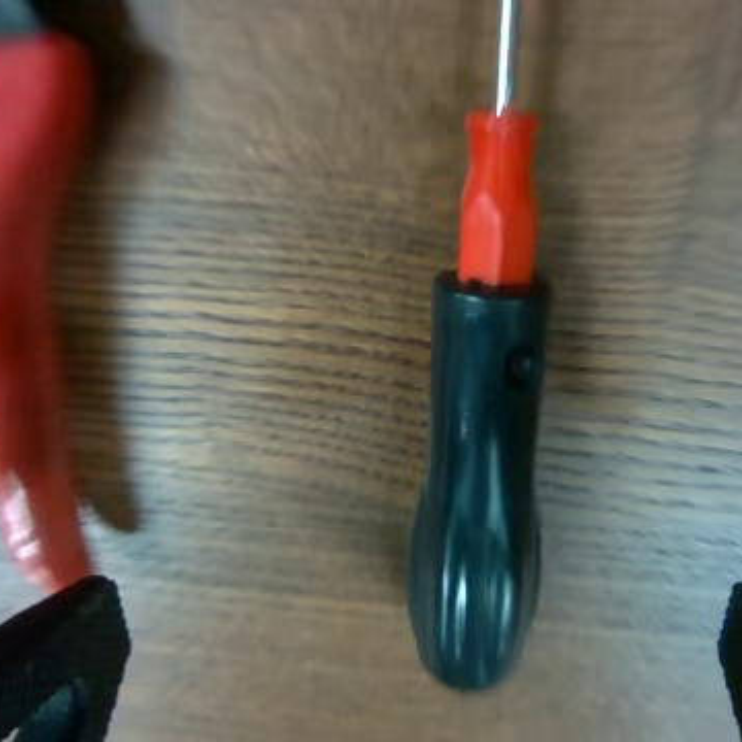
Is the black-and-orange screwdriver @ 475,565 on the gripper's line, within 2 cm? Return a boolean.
true

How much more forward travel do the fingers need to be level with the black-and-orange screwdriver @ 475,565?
12 mm

